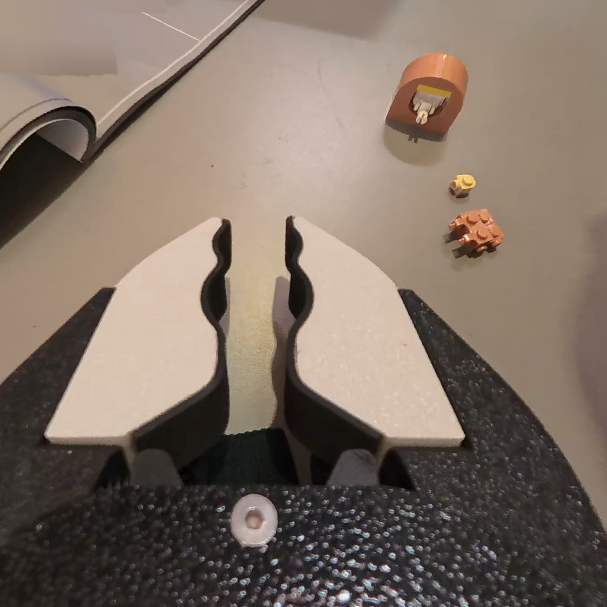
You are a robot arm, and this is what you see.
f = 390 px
Prompt: I want to know how far the open grey booklet at pixel (47, 101) is from the camera. (in cm) Number only.
Response: 14.2

Prompt: Checking: how far is the small brown studded brick assembly at pixel (476, 232) from my camera right now? (in cm) Number only.
Response: 17.9

Prompt: Compute the depth of the point at (177, 356) in camera coordinates. (in cm) Number only.
Response: 7.5

Prompt: Find the distance between the grey table at pixel (248, 117) and the camera. (in cm) Number only.
Response: 19.5

Prompt: Checking: how far is the small brown studded brick assembly at pixel (476, 232) from the point at (142, 156)? (in cm) Number only.
Response: 16.2

Prompt: Tell me the distance from the viewpoint to the point at (307, 257). (in cm) Number only.
Response: 10.5

Prompt: Estimate the camera's range to the point at (142, 156). (in cm) Number only.
Response: 18.0

